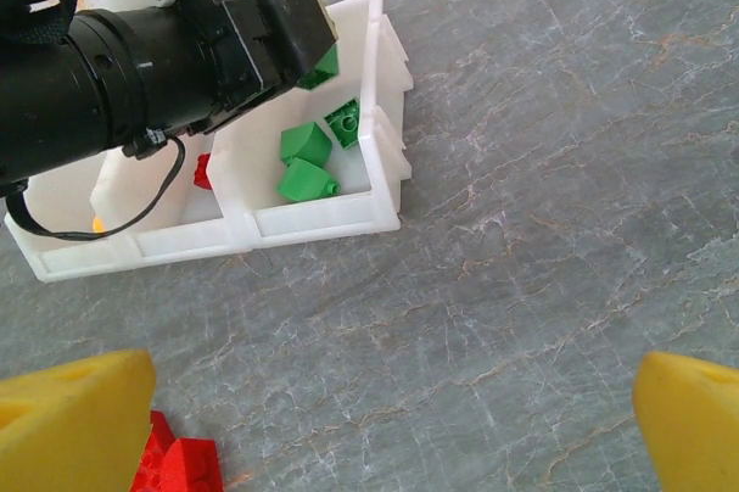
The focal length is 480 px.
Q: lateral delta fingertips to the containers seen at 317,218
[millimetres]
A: 54 millimetres left.
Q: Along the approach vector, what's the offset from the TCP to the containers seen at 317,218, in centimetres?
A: 22.2 centimetres.
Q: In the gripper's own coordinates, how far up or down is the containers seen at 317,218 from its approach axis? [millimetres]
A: 86 millimetres down.
